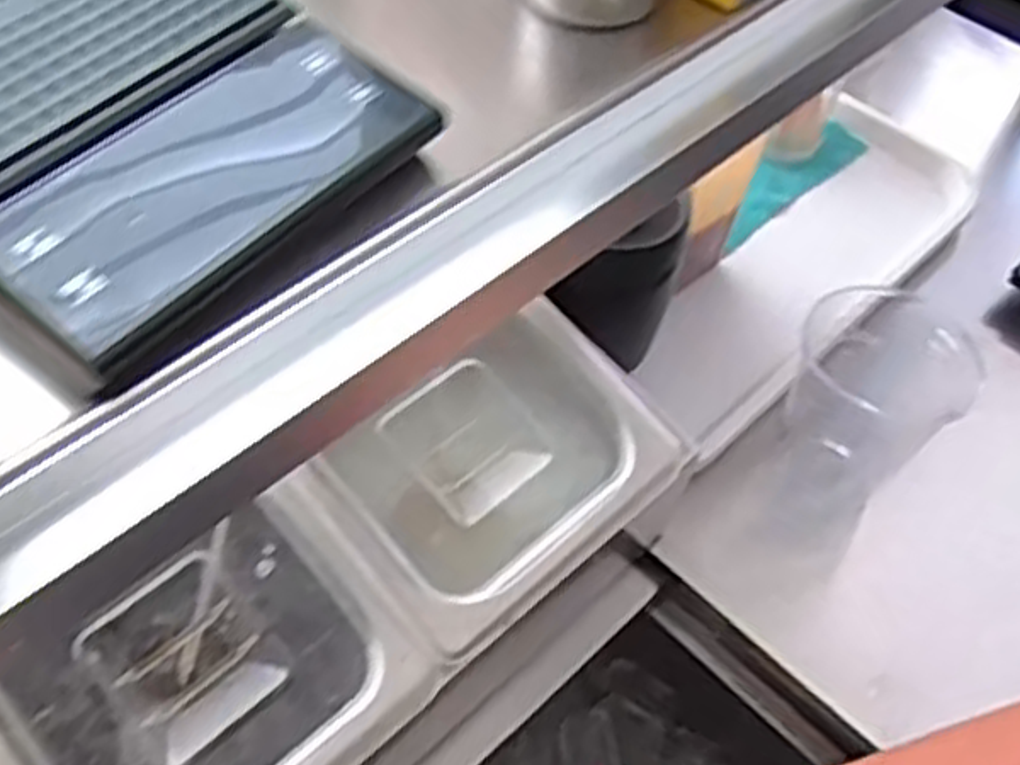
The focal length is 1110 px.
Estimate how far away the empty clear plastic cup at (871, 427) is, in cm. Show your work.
Edges: (925, 300), (760, 534)
Actual span ≈ 17.2 cm
Span in pixels = √((925 − 760)² + (534 − 300)²) = 286 px
Distance = focal length × actual span / span in pixels = 1110 × 17.2 / 286 = 66.8 cm
